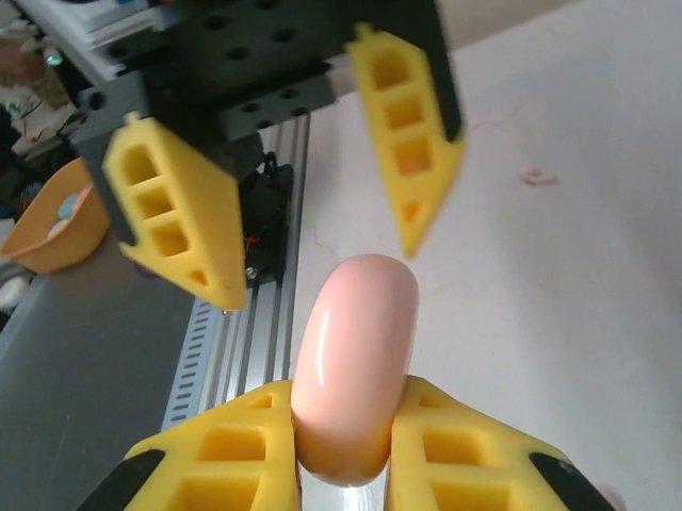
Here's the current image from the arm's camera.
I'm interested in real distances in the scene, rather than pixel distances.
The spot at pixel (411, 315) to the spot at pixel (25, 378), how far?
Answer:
64.5 centimetres
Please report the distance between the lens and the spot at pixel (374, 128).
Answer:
11.5 centimetres
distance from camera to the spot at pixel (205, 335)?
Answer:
45.2 centimetres
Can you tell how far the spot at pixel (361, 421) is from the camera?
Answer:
6.9 centimetres
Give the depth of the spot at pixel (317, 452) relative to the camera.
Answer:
6.6 centimetres
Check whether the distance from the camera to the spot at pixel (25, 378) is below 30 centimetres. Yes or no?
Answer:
no
